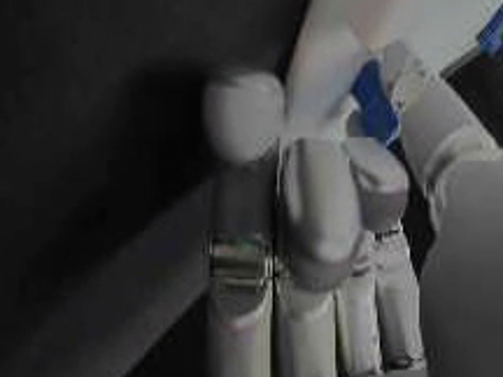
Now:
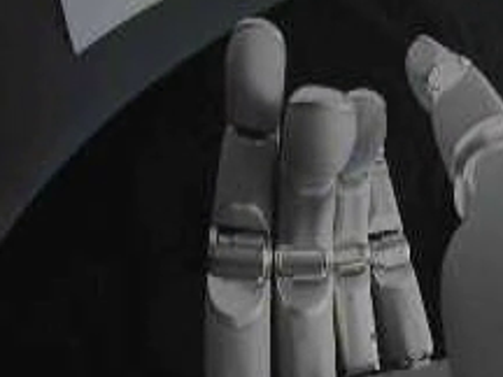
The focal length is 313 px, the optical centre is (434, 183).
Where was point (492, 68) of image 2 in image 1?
out of view
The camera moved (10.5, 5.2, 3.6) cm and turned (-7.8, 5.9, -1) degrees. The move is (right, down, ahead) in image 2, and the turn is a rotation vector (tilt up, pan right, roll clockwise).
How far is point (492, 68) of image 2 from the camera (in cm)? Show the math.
Match in image 1: out of view, so can't triangulate
Estimated depth ≈ 117.8 cm
